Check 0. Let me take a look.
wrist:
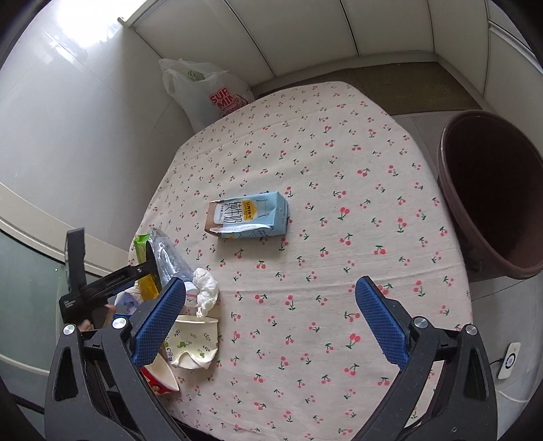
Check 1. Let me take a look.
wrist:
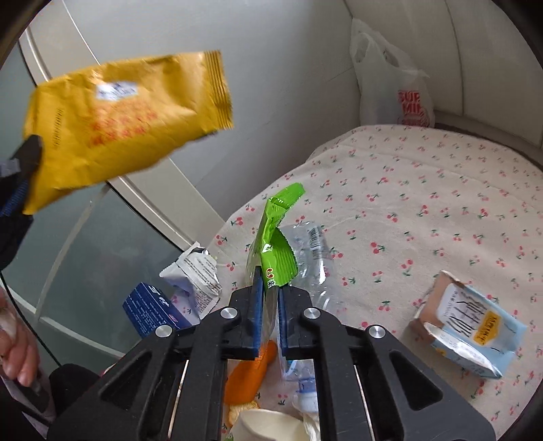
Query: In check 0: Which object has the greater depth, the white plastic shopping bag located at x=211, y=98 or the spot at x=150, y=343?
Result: The white plastic shopping bag located at x=211, y=98 lies farther out.
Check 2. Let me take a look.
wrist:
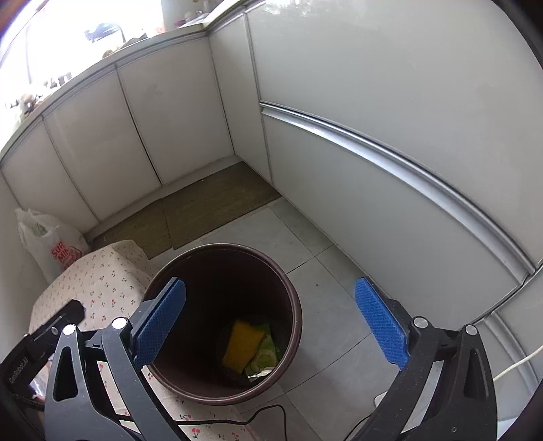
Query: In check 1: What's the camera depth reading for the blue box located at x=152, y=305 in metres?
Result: That's 0.233m.
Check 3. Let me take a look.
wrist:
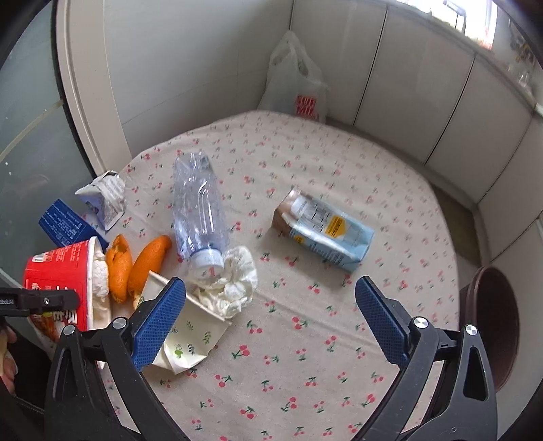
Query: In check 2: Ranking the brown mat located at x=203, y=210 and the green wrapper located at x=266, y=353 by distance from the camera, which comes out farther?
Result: Looks like the brown mat.
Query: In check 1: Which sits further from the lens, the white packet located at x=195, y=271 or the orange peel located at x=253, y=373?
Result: The white packet is farther.
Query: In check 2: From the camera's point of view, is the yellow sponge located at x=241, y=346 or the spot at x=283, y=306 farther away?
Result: It's the yellow sponge located at x=241, y=346.
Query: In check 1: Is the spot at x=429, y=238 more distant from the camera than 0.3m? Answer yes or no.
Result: no
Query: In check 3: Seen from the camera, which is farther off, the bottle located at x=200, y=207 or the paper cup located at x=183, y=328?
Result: The bottle lies farther out.
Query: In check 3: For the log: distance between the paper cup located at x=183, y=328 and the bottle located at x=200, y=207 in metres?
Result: Best guess: 0.126m.
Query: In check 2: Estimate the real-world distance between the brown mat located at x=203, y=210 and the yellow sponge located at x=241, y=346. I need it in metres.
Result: Somewhere around 0.599m.
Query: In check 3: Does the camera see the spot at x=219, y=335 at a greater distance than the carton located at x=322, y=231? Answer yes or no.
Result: no
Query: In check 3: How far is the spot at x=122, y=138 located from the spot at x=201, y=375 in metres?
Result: It comes to 0.382m.
